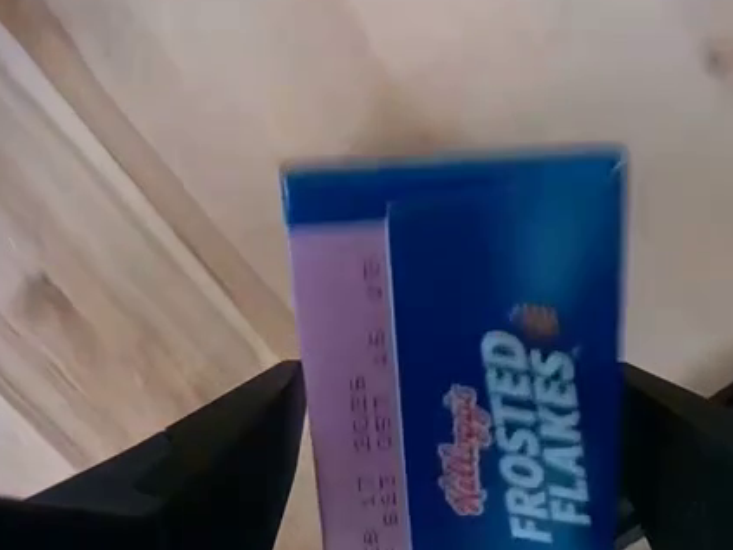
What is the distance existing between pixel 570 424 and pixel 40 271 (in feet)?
0.615

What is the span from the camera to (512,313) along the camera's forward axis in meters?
0.073

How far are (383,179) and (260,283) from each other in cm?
13.5

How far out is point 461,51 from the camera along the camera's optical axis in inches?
7.10

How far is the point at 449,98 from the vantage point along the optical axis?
183mm

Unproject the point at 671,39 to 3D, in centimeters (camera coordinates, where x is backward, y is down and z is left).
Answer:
(-17.7, -7.7, -10.0)

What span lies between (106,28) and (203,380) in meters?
0.119

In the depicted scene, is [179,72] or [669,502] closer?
[669,502]

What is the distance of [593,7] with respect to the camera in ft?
0.578

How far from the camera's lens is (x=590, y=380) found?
2.94 inches

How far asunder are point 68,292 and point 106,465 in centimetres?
15.6

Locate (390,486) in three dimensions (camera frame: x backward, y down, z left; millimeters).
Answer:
(-78, 30, -4)

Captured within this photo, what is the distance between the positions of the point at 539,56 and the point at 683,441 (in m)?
0.141

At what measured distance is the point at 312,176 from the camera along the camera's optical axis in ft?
0.232

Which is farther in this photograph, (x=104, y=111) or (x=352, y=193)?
(x=104, y=111)

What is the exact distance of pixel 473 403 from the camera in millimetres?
75

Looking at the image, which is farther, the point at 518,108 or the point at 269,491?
the point at 518,108

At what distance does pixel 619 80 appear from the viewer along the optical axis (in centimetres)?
18.0

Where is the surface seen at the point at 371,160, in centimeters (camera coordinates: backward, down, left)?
(-18.8, -3.8, -0.2)

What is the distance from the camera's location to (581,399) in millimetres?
75

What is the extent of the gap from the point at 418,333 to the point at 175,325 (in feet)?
0.487
